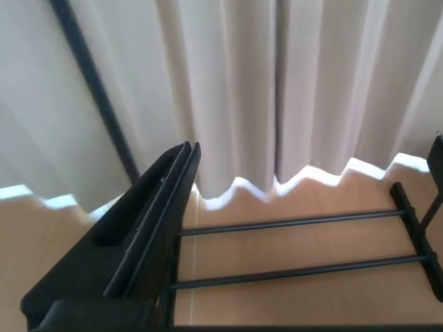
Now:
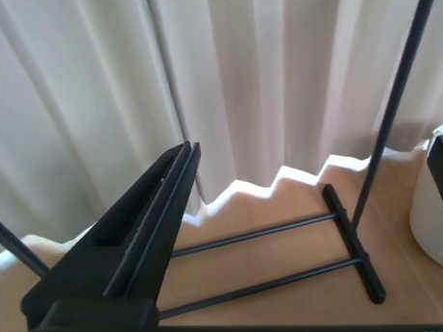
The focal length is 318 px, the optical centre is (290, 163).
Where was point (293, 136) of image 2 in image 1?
[371, 130]
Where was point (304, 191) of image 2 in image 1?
[372, 184]
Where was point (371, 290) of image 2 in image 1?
[437, 288]
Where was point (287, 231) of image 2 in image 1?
[354, 221]
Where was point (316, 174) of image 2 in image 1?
[385, 170]
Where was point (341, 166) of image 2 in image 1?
[410, 166]
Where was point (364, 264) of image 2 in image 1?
[431, 262]
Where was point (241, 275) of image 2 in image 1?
[309, 255]
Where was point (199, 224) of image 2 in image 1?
[268, 202]
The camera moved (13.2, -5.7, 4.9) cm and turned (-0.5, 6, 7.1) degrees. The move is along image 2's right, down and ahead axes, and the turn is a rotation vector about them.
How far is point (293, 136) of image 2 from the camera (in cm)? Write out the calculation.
Match in image 1: (371, 130)
Lens distortion: small
Without the rotation = (371, 130) rotated by (0.5, -6, -7.1) degrees = (332, 120)
Shift in x = 332 - 293 = 39 px
Pixels from centre = 332 - 290 = 42 px
Depth = (focal length * move right - pixels from centre * move ahead) / shift = (318 * 13.2 - 42 * 4.9) / 39 = (4197.6 - 205.8) / 39 = 3991.8 / 39 = 102.4 cm
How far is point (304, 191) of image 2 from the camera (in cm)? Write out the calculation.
Match in image 1: (372, 184)
Lens distortion: small
Without the rotation = (372, 184) rotated by (0.5, -6, -7.1) degrees = (339, 173)
Shift in x = 339 - 304 = 35 px
Pixels from centre = 339 - 290 = 49 px
Depth = (focal length * move right - pixels from centre * move ahead) / shift = (318 * 13.2 - 49 * 4.9) / 35 = (4197.6 - 240.1) / 35 = 3957.5 / 35 = 113.1 cm
